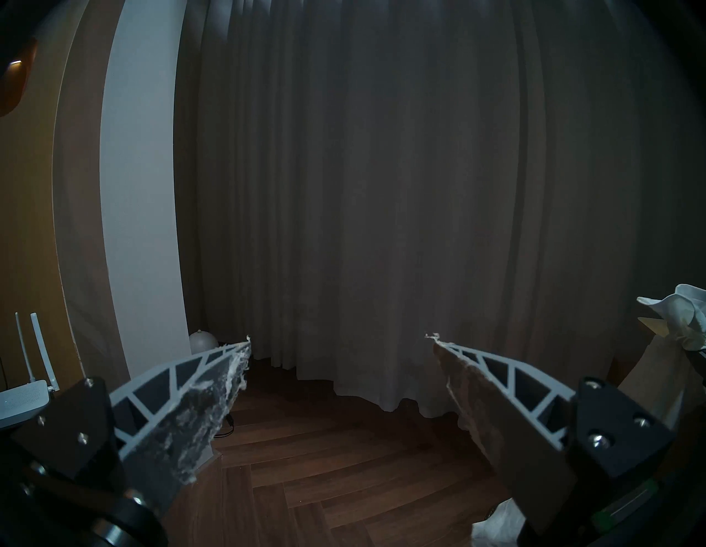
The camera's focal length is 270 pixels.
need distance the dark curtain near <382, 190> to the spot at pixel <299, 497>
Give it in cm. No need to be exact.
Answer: It's about 117 cm.
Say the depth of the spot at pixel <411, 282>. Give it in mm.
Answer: Maybe 1128 mm.
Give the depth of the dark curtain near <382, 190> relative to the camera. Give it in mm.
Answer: Roughly 1103 mm from the viewpoint.
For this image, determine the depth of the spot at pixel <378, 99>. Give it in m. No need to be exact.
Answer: 1.05 m, roughly.
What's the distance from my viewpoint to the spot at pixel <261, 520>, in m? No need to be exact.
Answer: Roughly 0.70 m from the viewpoint.
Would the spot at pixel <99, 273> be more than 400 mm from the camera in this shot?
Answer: yes
